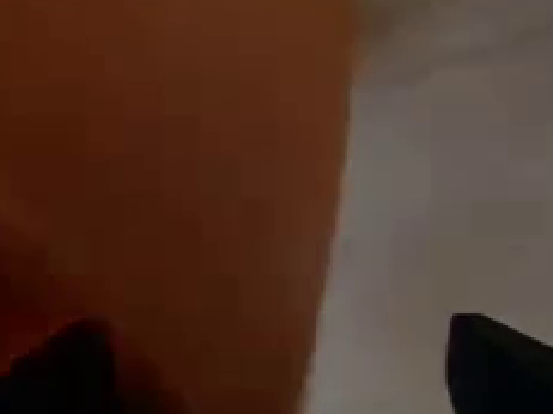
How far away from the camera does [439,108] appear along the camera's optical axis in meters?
0.15

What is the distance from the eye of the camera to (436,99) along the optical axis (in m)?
0.15

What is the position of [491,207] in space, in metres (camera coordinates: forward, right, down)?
(0.154, 0.041, 0.000)

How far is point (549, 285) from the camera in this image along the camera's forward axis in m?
0.16

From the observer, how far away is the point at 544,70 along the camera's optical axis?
0.14 meters

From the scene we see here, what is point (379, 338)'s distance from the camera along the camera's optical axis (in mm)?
177

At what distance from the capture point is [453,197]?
0.512 feet

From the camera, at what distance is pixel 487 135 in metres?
0.15

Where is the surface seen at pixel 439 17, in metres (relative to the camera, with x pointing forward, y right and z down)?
(0.141, 0.028, -0.034)

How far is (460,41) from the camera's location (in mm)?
142

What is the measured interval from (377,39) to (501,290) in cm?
5.8

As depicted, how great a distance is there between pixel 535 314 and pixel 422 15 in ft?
0.21

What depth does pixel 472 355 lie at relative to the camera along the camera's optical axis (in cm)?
9.8

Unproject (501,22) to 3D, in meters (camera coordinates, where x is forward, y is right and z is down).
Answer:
(0.139, 0.039, -0.032)
